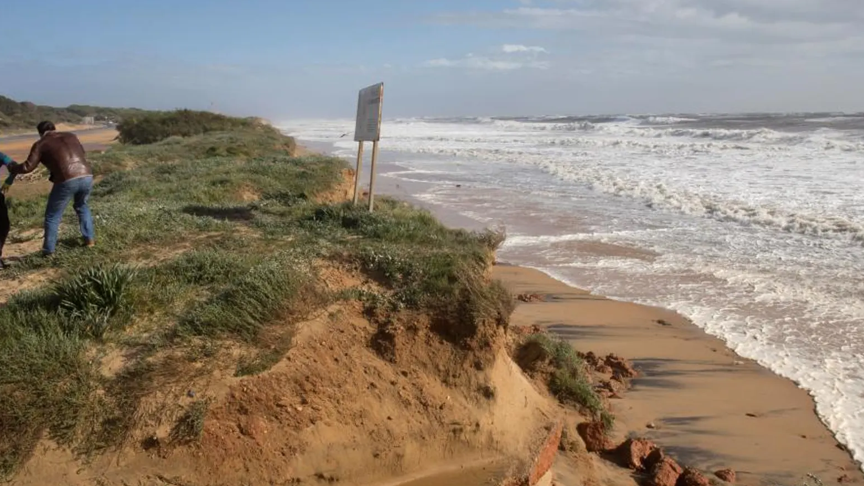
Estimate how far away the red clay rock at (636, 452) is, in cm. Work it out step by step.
Opposite edges: (616, 454), (662, 454)
True span ≈ 38.6 cm
Span in the image = 662 − 616 = 46 px
Focal length ≈ 710 px
Depth = focal length × true span / span in the image = 710 × 38.6 / 46 = 595.8 cm
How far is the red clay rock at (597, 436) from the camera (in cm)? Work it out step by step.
Opposite edges: (588, 421), (601, 452)
True span ≈ 29.5 cm
Span in the image = √((601 − 588)² + (452 − 421)²) = 34 px
Depth = focal length × true span / span in the image = 710 × 29.5 / 34 = 616.0 cm
